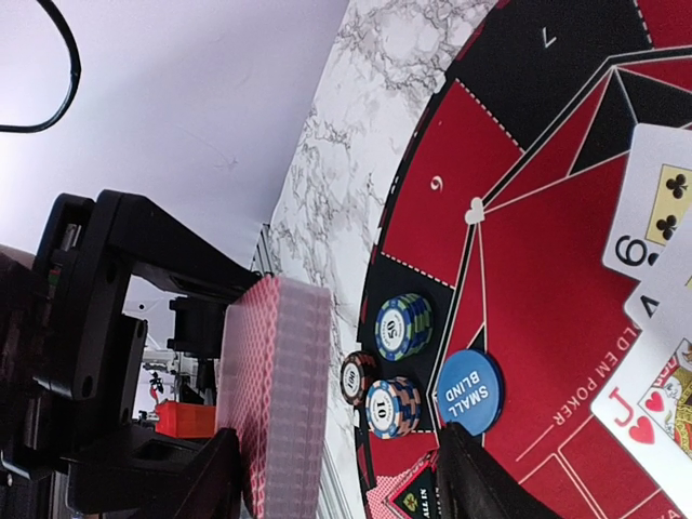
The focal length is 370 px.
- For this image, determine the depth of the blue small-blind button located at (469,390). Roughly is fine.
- Approximately 18 cm.
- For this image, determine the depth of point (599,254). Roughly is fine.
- Approximately 13 cm.
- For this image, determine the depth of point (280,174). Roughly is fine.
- Approximately 62 cm.
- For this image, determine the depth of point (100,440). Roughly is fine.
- Approximately 11 cm.
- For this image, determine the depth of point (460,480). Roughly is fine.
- Approximately 8 cm.
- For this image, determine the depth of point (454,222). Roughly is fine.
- Approximately 22 cm.
